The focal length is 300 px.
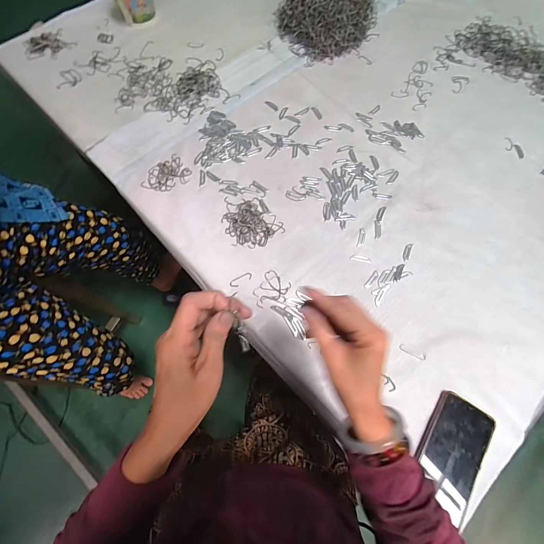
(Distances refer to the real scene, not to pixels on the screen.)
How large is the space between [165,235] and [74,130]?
1.003 feet

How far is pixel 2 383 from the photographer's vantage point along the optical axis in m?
1.061

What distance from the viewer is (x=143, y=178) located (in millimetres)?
562

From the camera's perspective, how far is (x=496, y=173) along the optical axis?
0.599 m

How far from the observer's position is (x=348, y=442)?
0.299m

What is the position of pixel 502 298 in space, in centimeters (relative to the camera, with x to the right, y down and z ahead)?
(38.9, 4.4, 51.3)

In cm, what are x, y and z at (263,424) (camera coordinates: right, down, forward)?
(-1.5, 28.5, 56.7)

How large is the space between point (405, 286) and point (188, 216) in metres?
0.393

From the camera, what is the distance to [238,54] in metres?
0.691

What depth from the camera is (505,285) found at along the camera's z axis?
52.3cm

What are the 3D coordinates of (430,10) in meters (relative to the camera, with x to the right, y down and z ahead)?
(0.400, -0.660, 0.769)

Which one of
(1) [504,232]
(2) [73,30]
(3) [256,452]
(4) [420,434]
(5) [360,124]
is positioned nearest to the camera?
(4) [420,434]

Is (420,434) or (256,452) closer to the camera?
(420,434)

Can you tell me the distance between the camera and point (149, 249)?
913mm

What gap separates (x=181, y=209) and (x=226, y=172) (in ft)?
0.370

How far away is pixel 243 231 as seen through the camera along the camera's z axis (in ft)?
1.750

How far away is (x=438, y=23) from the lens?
2.470ft

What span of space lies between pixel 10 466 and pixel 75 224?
1.008 metres

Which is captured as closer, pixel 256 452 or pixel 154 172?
pixel 256 452

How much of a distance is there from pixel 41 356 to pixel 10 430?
2.675 feet

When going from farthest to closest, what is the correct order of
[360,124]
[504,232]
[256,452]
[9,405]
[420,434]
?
[9,405]
[360,124]
[504,232]
[256,452]
[420,434]

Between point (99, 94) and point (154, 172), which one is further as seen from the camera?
point (99, 94)

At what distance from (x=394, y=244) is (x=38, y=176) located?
1654 millimetres
